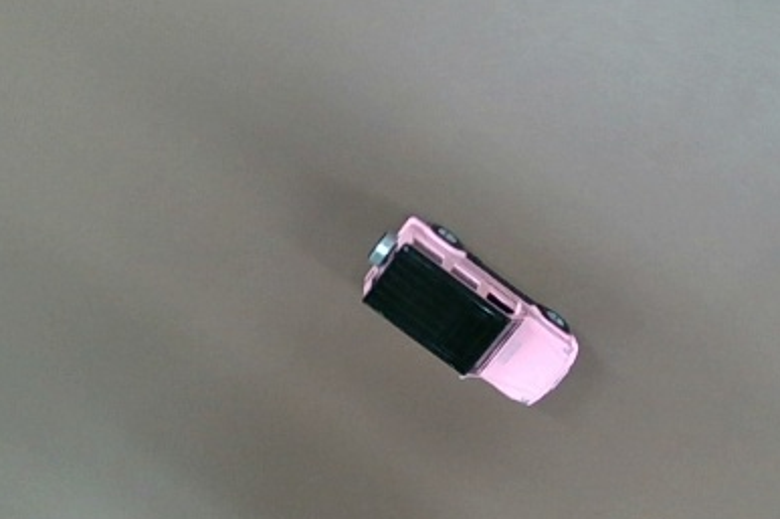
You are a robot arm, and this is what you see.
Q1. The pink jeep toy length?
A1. close to 5.0 inches

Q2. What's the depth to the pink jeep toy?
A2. That's 16.3 inches.

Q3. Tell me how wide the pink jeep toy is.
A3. Approximately 2.2 inches.

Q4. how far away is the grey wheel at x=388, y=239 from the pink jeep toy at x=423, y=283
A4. I'd say 1.6 inches.

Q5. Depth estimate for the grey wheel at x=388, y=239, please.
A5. Estimated at 17.3 inches.

